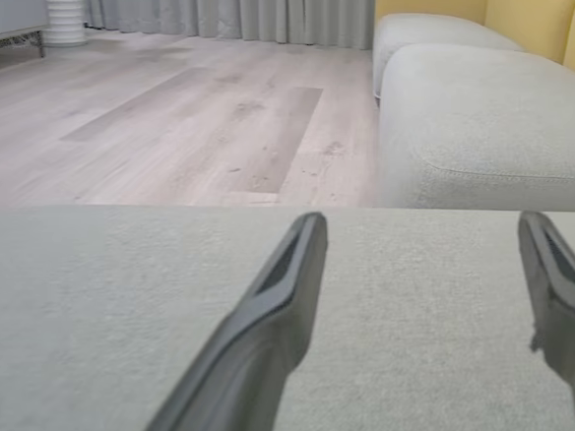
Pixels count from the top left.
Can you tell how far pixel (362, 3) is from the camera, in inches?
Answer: 132.1
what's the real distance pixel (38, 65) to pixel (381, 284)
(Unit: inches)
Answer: 107.4
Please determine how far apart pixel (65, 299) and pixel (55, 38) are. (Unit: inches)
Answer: 123.8
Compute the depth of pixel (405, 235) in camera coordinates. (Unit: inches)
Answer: 14.3
